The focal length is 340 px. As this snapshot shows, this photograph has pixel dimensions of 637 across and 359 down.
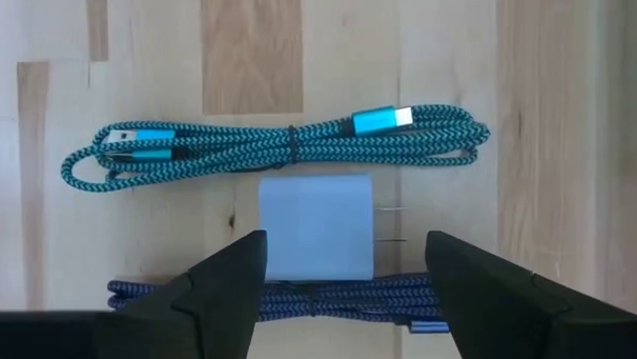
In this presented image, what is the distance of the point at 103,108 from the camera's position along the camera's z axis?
0.514 ft

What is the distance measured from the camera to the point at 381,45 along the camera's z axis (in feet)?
0.506

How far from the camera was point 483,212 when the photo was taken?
0.504 feet

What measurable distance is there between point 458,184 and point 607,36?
93 millimetres

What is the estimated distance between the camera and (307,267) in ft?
0.426

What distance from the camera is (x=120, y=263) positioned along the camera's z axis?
0.157 meters

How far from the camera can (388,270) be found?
154 millimetres

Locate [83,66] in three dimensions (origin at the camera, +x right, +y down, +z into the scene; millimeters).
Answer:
(-110, -52, 157)

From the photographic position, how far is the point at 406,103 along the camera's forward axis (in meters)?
0.154

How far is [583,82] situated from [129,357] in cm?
19.2

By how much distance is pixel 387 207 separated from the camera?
15.4cm

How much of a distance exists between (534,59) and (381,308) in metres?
0.129

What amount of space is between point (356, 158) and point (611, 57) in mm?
123

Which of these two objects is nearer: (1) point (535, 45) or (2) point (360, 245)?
(2) point (360, 245)

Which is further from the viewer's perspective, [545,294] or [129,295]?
[129,295]

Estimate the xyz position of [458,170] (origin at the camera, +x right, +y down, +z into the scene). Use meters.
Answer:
(0.063, -0.004, 0.154)

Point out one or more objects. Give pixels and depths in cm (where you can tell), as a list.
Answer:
- white plug block (316, 226): 12.9 cm
- dark blue cord (325, 296)
- teal cord (283, 145)

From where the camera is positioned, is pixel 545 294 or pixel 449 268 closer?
pixel 545 294
